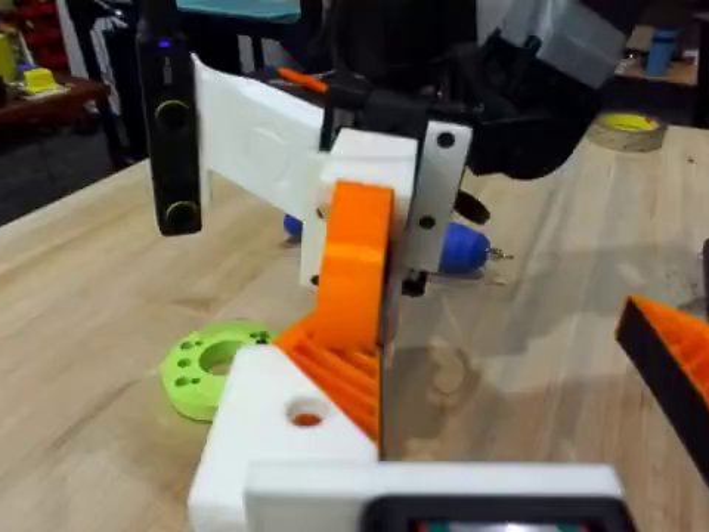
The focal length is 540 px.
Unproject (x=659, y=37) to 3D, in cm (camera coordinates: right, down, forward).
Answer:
(113.5, -84.8, 196.6)

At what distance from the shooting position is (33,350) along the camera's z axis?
43.1cm

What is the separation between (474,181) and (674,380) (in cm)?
57.1

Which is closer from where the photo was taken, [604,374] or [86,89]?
[604,374]

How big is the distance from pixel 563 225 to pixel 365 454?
21.06 inches

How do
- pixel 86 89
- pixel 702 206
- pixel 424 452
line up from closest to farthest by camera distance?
pixel 424 452, pixel 702 206, pixel 86 89

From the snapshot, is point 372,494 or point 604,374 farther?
point 604,374

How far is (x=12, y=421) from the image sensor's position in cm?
37.0

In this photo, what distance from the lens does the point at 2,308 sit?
480mm

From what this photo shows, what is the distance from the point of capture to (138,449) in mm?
348

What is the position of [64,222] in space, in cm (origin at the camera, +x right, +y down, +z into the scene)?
(-32.2, -4.8, 61.1)

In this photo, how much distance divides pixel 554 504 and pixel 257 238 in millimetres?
510

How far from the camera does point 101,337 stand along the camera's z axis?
17.43 inches

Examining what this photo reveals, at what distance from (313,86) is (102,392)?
0.561m

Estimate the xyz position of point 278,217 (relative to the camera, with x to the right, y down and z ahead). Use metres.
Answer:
(-0.085, -0.054, 0.610)

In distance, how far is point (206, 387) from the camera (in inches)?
14.26

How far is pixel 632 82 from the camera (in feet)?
6.645

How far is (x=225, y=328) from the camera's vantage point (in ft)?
1.360

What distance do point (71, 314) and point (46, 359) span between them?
5.8cm

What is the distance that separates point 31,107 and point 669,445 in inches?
59.83

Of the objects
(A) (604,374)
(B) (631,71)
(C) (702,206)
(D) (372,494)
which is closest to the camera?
(D) (372,494)

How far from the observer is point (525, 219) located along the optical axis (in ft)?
1.940

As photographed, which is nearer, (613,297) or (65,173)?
(613,297)
